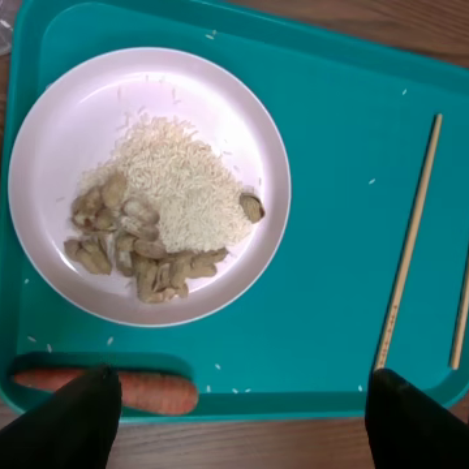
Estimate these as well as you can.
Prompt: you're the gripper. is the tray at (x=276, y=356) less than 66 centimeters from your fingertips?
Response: yes

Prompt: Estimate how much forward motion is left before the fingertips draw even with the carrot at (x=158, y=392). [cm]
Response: 15.1

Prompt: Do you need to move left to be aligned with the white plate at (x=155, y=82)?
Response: yes

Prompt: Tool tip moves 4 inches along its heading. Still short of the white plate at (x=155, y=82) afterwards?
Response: yes

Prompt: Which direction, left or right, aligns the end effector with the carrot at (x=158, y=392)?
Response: left

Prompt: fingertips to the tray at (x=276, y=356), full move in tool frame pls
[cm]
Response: right: 2.7, down: 17.0, forward: 19.9

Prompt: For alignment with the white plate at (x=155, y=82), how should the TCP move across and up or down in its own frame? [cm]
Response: left: 6.0, up: 4.0

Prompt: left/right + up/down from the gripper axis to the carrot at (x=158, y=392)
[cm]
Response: left: 6.1, down: 16.2

